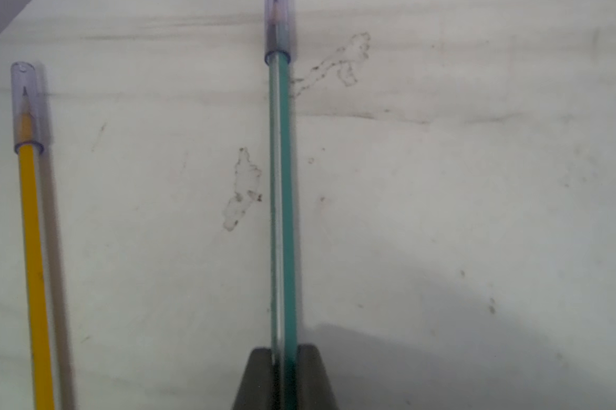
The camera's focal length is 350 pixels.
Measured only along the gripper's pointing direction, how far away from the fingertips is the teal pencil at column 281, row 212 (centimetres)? Roughly 3.5 cm
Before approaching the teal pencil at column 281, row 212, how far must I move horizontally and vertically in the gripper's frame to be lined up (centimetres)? Left 0.1 cm, then up 2.3 cm
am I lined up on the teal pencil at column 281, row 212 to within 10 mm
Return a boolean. False
